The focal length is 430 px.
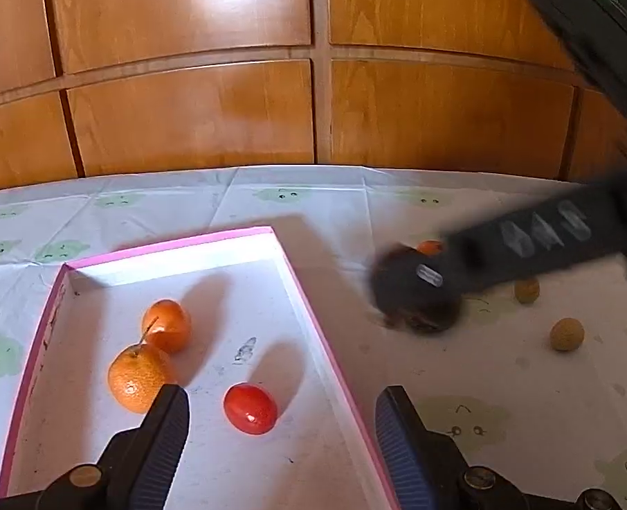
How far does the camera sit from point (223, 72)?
52.2cm

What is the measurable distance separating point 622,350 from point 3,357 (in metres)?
0.497

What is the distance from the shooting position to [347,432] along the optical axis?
0.688ft

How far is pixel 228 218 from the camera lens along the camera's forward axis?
437 millimetres

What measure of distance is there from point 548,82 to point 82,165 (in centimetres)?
71.0

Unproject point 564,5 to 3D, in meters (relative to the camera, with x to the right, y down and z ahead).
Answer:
(0.066, -0.064, 0.081)

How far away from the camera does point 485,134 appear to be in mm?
557

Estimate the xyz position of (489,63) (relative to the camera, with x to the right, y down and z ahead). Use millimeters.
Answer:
(242, -261, 502)

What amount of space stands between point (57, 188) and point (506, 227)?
0.631 m

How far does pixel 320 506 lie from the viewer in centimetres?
18.1

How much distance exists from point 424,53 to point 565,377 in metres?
0.430

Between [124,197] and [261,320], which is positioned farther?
[124,197]

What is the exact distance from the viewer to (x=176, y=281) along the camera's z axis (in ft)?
1.111

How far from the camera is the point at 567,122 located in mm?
536

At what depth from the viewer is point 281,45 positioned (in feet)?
1.645

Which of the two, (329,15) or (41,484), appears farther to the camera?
(329,15)

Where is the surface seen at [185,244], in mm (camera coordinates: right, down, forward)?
(-105, -9, 340)

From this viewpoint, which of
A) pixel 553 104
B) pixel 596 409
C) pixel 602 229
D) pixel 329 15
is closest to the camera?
pixel 602 229

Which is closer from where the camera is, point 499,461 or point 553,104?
point 499,461

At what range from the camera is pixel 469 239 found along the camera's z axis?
0.094 metres

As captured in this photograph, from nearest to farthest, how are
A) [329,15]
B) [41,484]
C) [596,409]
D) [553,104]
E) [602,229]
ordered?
1. [602,229]
2. [41,484]
3. [596,409]
4. [329,15]
5. [553,104]

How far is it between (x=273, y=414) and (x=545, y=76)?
22.43 inches

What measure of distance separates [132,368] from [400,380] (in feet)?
0.531
